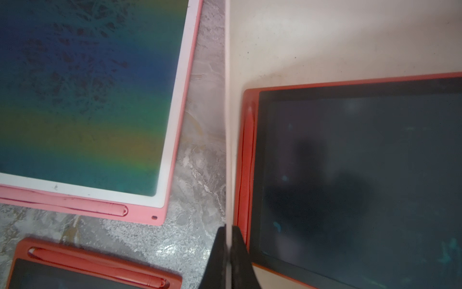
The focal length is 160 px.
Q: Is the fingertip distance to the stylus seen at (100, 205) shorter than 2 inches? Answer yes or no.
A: No.
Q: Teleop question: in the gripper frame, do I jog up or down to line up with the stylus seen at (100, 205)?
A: Down.
